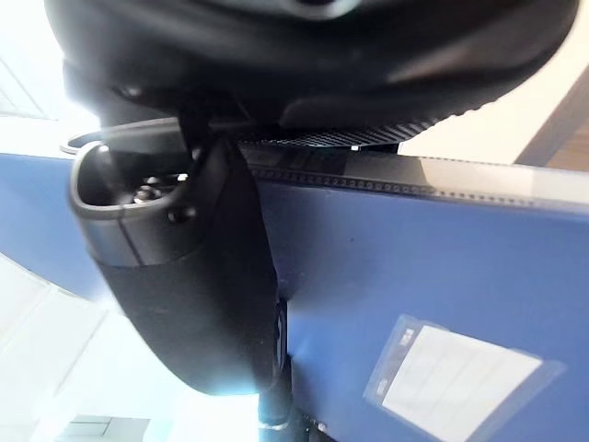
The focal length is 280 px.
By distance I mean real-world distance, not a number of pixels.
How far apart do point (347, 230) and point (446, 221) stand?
0.080 feet

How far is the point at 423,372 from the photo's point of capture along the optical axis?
0.385ft

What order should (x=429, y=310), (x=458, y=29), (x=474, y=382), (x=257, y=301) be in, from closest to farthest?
(x=458, y=29) < (x=257, y=301) < (x=429, y=310) < (x=474, y=382)

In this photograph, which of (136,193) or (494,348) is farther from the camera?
(494,348)

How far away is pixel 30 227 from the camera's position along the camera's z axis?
14.9cm

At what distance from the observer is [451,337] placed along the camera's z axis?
0.311ft

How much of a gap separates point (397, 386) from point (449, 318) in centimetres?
6.6

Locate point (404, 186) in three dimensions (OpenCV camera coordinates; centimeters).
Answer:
(2.6, -1.0, 6.8)

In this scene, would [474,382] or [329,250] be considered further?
[474,382]

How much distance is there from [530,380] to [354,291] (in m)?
0.075

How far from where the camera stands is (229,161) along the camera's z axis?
55 millimetres

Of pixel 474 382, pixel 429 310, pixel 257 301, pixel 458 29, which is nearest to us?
pixel 458 29

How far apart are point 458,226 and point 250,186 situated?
0.164 feet

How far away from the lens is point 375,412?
0.158m

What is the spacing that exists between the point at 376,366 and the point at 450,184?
0.310 feet

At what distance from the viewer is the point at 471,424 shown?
13.5 cm

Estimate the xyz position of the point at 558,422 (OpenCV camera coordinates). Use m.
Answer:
(0.110, 0.084, 0.113)

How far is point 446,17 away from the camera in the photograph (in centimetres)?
4.0

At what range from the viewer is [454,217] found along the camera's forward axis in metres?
0.064

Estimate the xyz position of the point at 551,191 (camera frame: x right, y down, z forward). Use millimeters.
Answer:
(56, -8, 61)

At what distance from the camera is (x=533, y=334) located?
0.269ft

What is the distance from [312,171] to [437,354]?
86 mm

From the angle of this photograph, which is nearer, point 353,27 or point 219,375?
point 353,27
